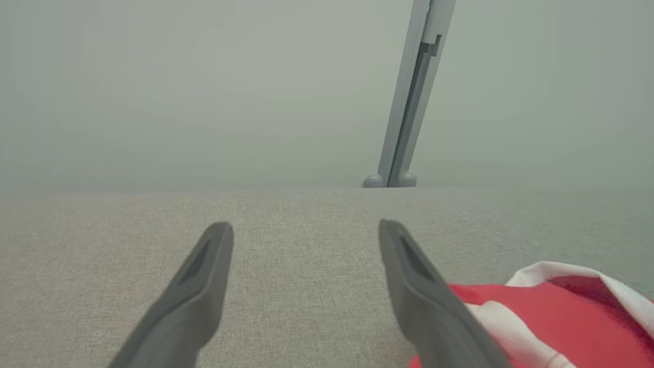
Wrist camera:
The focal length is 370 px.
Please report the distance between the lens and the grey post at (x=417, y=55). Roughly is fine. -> 0.66 m.
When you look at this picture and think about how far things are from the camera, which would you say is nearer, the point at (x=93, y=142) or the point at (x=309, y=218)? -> The point at (x=309, y=218).
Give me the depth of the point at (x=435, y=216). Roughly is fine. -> 0.37 m.
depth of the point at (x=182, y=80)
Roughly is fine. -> 0.57 m.
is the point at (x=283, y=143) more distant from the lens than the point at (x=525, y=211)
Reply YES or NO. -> YES.
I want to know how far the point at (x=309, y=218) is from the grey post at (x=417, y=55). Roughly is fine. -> 0.44 m.
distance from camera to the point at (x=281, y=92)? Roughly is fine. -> 0.62 m.
